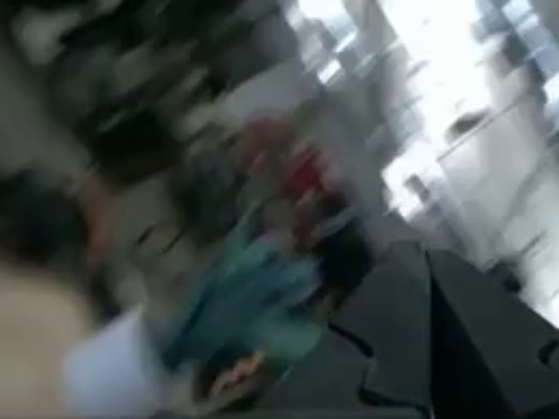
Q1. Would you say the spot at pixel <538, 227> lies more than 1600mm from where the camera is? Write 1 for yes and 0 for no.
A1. 1

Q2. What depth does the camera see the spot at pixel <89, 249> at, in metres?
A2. Depth: 0.659m.

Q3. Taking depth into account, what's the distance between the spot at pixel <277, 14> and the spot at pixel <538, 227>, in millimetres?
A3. Estimated: 1815mm.

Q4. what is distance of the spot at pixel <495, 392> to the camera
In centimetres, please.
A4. 6.7cm from the camera.

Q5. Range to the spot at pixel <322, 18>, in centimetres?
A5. The spot at pixel <322, 18> sits about 385.8cm away.

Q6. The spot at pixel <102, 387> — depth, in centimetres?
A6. Estimated at 54.4cm.

